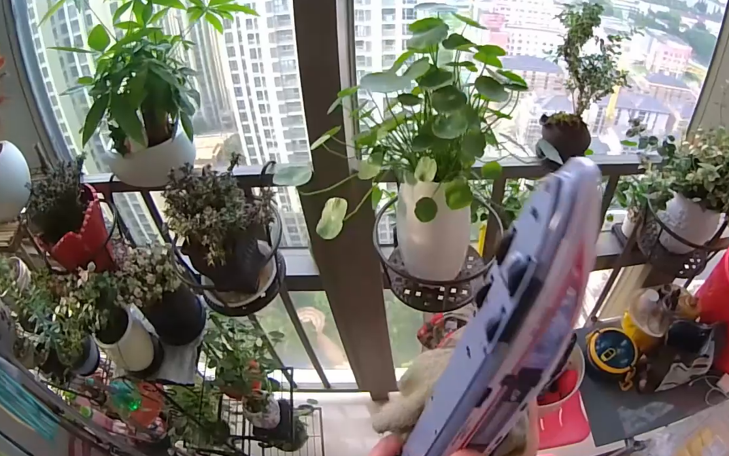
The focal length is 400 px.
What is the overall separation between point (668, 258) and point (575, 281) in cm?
76.0

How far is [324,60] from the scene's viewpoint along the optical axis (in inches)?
22.26

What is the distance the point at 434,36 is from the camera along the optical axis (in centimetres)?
38.0

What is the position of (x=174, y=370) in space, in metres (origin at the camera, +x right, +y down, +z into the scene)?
(-0.419, 0.306, 0.761)

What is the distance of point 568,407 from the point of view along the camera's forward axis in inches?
36.73

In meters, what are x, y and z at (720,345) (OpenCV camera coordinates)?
(0.968, 0.387, 0.777)

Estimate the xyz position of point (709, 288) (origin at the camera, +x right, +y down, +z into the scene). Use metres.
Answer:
(1.005, 0.223, 0.871)

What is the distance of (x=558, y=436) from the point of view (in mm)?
943

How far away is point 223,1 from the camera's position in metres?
0.553

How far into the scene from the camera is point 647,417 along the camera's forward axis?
4.908 feet

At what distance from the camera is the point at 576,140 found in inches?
24.87

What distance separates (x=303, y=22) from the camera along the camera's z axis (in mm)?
526

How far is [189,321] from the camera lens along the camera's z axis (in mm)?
802

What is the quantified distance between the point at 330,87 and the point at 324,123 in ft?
0.200
